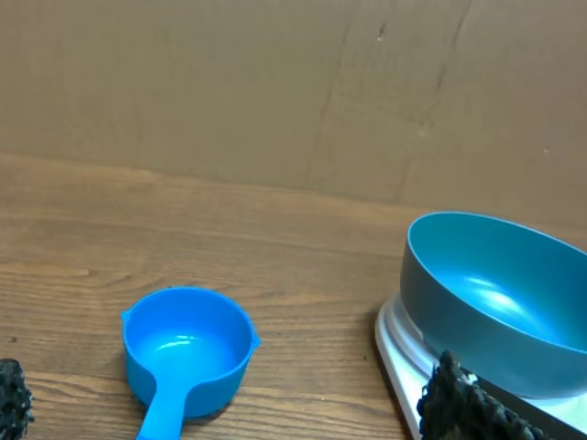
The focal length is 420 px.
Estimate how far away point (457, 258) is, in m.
0.380
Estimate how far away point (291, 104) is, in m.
0.577
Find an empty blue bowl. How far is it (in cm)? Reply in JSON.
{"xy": [526, 305], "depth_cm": 36.1}
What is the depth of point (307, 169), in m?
0.624
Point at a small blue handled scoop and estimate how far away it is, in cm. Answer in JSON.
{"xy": [185, 360], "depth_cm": 30.6}
